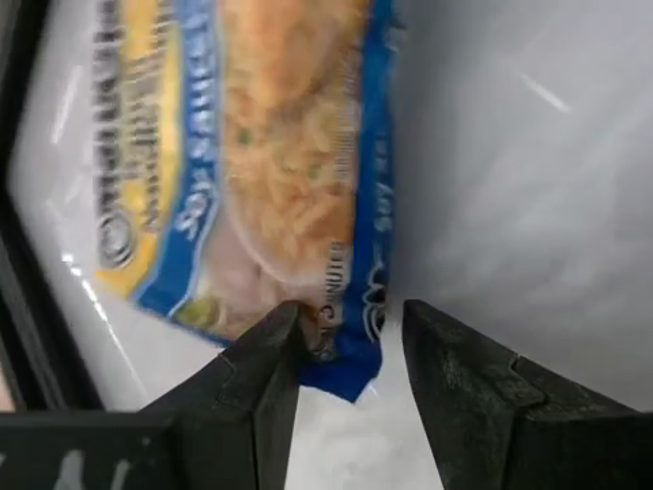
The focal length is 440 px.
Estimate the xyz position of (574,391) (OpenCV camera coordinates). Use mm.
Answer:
(35, 21, 63)

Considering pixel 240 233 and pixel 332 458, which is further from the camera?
pixel 332 458

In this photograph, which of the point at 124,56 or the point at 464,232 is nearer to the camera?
the point at 464,232

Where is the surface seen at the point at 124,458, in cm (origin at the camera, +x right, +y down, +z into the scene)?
(-1.6, 1.7, 3.4)

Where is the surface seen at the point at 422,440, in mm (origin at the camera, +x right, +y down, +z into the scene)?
(25, 51, 116)

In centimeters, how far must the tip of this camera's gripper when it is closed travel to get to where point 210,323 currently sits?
3.8

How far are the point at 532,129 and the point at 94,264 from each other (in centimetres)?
20.5

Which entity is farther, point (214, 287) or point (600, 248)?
point (214, 287)

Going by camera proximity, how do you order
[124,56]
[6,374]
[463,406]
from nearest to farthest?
[463,406] → [124,56] → [6,374]

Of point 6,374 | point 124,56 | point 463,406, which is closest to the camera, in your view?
point 463,406

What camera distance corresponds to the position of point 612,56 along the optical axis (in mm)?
86

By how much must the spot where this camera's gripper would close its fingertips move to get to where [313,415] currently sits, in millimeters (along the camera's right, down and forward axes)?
(-11, 34, 28)

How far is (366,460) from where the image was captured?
127 millimetres

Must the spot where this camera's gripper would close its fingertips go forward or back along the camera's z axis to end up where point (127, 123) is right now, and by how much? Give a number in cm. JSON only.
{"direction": "forward", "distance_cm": 2.4}

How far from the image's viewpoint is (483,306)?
0.342 feet

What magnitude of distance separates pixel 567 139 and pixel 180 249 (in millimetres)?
98

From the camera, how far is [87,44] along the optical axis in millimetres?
207

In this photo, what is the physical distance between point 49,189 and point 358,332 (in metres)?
0.23

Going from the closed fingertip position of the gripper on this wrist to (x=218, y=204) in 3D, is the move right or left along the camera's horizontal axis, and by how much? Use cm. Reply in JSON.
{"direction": "left", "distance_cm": 3.5}

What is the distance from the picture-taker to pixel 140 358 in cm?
19.7

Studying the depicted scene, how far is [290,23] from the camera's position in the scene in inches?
3.65

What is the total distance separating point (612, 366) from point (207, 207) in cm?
9.8

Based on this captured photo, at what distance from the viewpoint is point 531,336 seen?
0.322 feet

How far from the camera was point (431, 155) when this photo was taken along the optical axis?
0.11 m

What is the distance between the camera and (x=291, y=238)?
0.324 ft

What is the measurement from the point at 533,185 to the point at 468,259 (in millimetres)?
22

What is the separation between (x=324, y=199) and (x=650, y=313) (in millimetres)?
67
